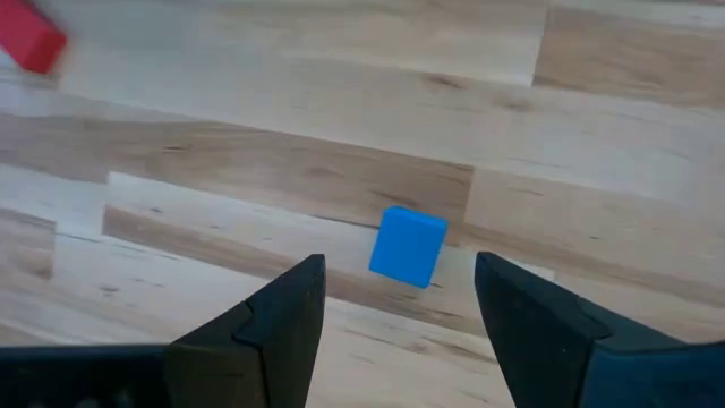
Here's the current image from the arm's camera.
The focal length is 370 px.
Question: If some code reports x(the blue cube located at (411, 234)) > x(the red bar block located at (31, 37)) for this photo, which way across the image, left or right, does its x-axis run?
Answer: Right.

Question: Which direction would be a mistaken instruction for sliding from the red bar block located at (31, 37) over to the blue cube located at (411, 234) in this image, left or right?
Answer: Left.

